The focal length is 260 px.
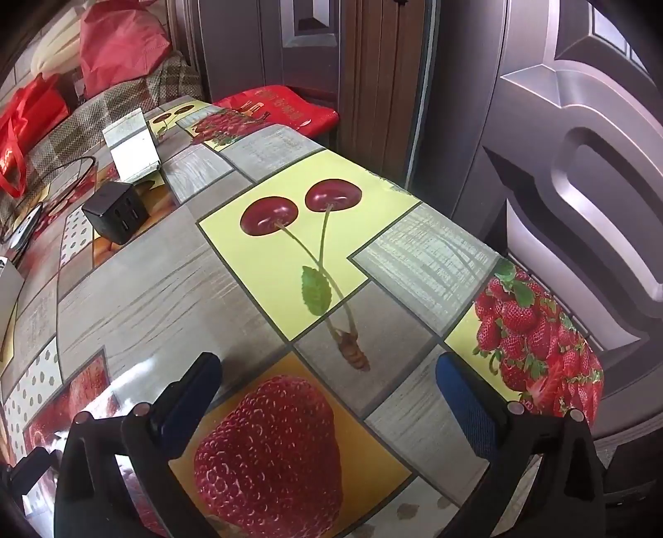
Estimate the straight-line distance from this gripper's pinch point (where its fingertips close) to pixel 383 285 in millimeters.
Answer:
44

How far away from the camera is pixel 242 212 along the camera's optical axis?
172 millimetres

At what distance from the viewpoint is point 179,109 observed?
376 mm

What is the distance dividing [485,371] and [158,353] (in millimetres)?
169

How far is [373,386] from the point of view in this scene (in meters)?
0.104

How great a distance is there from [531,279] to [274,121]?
1.895ft

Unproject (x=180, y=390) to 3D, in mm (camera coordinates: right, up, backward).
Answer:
(-52, -39, -74)

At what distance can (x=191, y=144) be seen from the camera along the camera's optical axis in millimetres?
260

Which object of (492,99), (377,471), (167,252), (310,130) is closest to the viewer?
(377,471)

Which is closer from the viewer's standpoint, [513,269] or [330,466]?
[330,466]

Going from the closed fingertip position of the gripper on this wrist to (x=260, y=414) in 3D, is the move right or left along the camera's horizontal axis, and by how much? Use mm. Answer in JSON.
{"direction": "left", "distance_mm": 31}

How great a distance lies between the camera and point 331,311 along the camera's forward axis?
0.408 ft

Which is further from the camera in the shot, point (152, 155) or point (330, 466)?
point (152, 155)

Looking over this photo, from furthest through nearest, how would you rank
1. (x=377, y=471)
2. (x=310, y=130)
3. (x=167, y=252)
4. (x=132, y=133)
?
(x=310, y=130), (x=132, y=133), (x=167, y=252), (x=377, y=471)

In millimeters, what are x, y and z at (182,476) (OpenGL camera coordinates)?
(-69, -92, -78)

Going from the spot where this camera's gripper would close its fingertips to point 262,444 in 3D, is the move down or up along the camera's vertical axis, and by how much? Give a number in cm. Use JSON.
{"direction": "down", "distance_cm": 3.4}

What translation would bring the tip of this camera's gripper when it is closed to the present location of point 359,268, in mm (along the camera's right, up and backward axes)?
(16, 43, -7)

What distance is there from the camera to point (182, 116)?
34.4 centimetres

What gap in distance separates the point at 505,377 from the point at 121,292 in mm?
244

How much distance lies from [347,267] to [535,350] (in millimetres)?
115

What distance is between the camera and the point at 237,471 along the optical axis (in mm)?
83

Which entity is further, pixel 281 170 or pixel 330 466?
pixel 281 170

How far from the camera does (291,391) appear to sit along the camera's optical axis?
4.10 inches

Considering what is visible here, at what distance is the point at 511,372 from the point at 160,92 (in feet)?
2.558

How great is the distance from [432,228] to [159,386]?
0.181m

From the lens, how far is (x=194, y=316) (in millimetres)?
128

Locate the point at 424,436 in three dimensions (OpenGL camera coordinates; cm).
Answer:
(4.2, -6.7, -8.9)
